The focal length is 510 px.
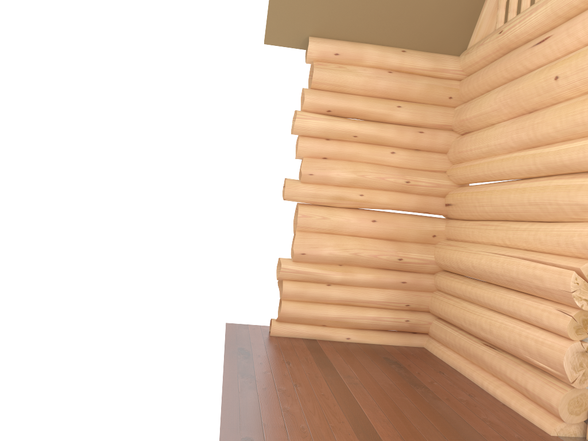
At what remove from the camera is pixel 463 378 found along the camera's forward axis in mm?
6212

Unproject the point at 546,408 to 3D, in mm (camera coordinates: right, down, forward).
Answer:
(2395, 1784, 4832)

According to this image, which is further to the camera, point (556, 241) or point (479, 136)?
point (479, 136)

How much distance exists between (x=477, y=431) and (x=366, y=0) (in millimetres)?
5590

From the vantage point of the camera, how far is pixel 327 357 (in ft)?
21.5

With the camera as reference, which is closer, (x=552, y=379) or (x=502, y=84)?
(x=552, y=379)

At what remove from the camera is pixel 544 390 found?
15.9 ft

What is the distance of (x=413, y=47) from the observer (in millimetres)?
7540

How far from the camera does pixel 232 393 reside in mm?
4915

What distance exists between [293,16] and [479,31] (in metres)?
2.68

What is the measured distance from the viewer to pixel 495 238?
6.20 meters

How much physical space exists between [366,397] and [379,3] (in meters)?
5.23

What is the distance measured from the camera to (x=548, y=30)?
5.67 metres

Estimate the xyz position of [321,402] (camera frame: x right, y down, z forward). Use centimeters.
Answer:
(26, 175, 491)

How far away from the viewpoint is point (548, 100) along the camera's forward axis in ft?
17.7

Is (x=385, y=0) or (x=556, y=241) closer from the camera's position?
(x=556, y=241)

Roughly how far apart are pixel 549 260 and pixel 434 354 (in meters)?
2.75

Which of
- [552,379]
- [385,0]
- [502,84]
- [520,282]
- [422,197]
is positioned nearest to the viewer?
[552,379]

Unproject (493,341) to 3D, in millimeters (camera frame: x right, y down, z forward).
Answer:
(2292, 1395, 5848)

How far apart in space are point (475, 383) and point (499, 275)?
1360mm

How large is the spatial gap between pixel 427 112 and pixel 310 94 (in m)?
1.75

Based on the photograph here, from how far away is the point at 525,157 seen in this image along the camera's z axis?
221 inches

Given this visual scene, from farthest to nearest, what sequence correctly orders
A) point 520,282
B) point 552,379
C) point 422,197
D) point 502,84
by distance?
point 422,197, point 502,84, point 520,282, point 552,379
